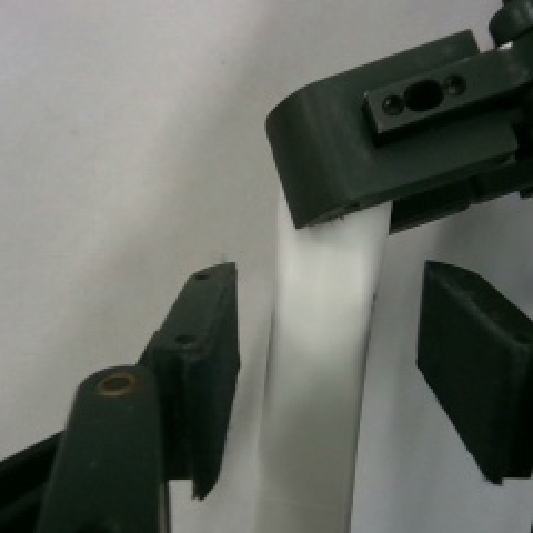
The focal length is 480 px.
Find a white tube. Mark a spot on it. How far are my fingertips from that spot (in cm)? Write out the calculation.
Where the fingertips would meet: pixel (331, 298), depth ≈ 11.4 cm
White tube: pixel (332, 252), depth ≈ 9.5 cm
Ahead = object depth - fingertip depth = 9.5 - 11.4 = -1.9 cm
Right of the fingertips ≈ -0.2 cm
Down from the fingertips ≈ -1.0 cm
Distance = sqrt(ahead^2 + right^2 + down^2) = sqrt((-1.9)^2 + (-0.2)^2 + (-1.0)^2) = 2.2 cm
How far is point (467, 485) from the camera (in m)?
0.152
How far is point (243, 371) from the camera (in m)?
0.150
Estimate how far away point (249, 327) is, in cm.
15.4
